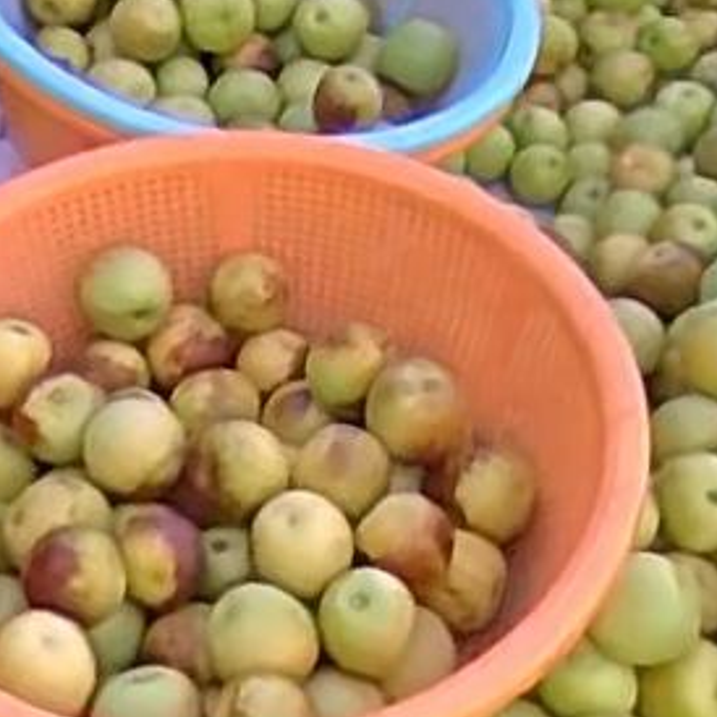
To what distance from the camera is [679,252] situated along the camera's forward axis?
0.737 metres

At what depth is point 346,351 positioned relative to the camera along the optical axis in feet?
1.908

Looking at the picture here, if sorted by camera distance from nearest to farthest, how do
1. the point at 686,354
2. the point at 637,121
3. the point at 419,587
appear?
1. the point at 419,587
2. the point at 686,354
3. the point at 637,121

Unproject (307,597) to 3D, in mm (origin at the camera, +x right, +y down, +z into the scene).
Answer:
(-17, 77, 526)

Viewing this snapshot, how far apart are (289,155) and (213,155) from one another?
0.031 metres

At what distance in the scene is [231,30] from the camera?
773mm

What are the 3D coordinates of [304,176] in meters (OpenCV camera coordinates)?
(-0.021, -0.072, 0.629)

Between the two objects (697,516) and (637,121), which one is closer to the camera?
(697,516)

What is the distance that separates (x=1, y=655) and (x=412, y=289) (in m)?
0.237

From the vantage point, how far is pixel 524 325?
618 mm

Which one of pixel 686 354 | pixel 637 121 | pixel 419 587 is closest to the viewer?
pixel 419 587

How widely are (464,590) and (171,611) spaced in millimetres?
99

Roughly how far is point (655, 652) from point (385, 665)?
3.60 inches

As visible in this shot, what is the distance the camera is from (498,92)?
0.688 meters

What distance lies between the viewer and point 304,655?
0.511 metres

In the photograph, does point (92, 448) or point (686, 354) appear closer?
point (92, 448)

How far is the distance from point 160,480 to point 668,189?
1.082 feet

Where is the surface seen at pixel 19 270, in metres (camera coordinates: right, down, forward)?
(-0.131, -0.034, 0.610)

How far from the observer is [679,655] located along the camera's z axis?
0.545 metres

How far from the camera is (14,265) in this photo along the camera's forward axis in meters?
0.610

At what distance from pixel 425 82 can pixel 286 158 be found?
19.1 centimetres

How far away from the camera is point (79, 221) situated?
24.65 inches

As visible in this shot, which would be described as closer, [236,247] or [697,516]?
[697,516]
